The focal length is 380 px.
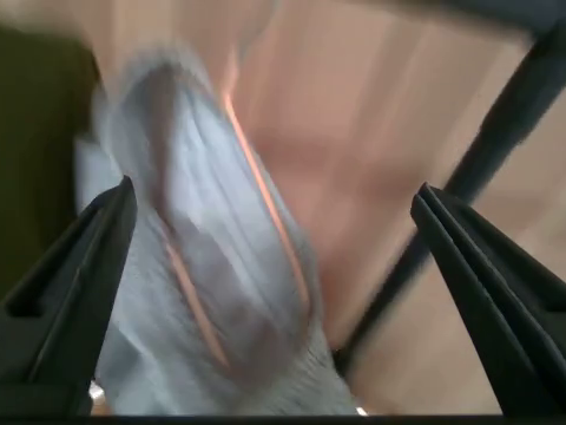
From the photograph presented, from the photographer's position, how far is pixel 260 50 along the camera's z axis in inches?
20.23

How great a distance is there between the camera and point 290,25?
49.4 centimetres

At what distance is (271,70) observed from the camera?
1.753 ft

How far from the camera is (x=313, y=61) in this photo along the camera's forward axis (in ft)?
1.735

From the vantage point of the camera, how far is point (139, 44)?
1.635 ft

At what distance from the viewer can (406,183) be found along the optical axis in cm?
70.3

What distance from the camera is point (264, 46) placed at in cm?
51.0

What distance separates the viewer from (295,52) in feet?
1.701

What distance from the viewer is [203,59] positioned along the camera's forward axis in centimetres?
52.0
